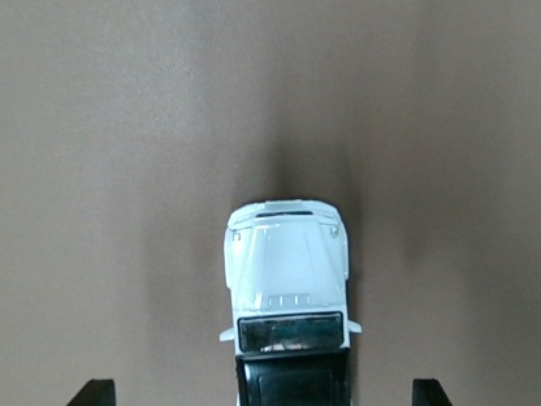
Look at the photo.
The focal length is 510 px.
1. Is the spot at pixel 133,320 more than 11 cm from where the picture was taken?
yes
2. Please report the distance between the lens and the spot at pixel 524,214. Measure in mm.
It's about 224 mm away.
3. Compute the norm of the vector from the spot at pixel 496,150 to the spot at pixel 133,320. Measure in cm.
Best guess: 18.0 cm.
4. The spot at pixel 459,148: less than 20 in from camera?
yes
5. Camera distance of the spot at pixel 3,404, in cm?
Its depth is about 23.7 cm.
